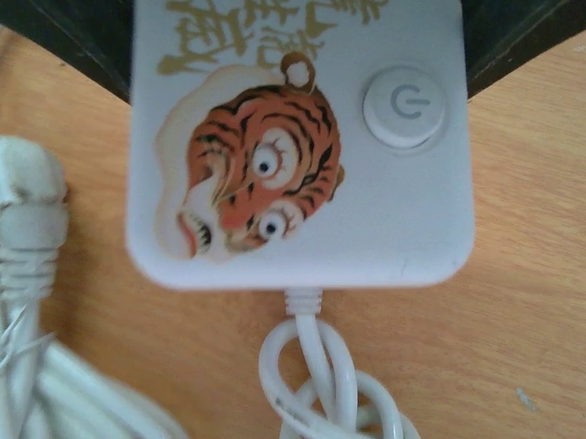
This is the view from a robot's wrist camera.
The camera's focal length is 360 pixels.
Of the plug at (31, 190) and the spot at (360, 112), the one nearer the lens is the spot at (360, 112).
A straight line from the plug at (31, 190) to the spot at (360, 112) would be 0.11 meters long.
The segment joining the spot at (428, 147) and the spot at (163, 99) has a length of 0.05 meters.
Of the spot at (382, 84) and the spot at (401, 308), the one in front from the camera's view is the spot at (382, 84).
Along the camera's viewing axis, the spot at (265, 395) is 0.13 meters out.
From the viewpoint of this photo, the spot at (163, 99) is 0.06 meters away.
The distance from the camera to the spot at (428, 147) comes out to 0.06 meters.
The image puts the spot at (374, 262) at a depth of 0.06 meters.
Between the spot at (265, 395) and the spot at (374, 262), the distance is 0.10 meters.
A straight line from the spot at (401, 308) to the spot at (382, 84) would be 0.10 meters long.
